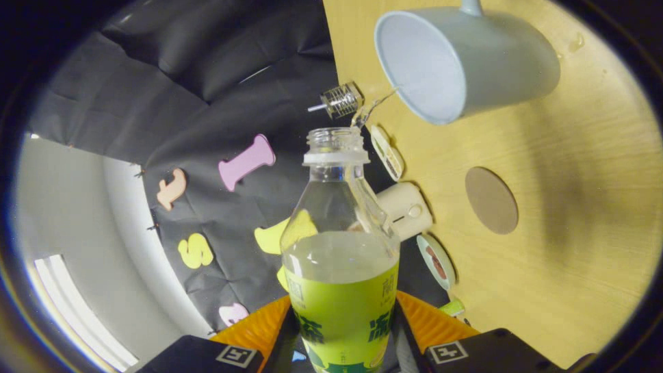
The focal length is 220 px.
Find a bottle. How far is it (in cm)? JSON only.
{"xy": [341, 243], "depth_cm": 9.6}
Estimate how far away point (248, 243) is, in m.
0.909
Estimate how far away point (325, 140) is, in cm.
10.3
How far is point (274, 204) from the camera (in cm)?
85.8
